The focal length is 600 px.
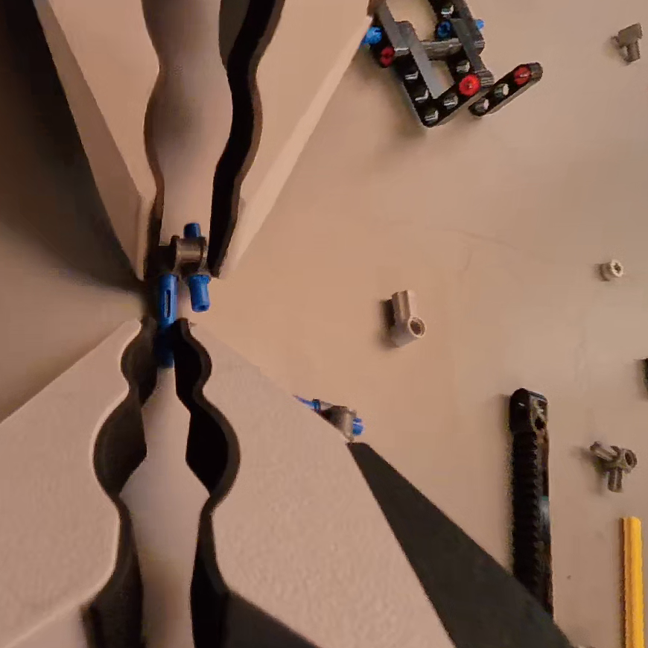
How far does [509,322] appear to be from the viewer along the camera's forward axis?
23.5 cm

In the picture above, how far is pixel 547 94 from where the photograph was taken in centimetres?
29.3

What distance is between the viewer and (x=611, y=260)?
276 millimetres

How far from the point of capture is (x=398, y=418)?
0.627 feet

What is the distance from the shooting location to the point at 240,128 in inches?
5.58

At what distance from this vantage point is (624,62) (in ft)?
1.119

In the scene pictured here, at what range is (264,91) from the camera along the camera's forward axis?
13.2cm

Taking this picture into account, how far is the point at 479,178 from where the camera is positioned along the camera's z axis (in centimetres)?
25.0

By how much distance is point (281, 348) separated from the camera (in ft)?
0.567
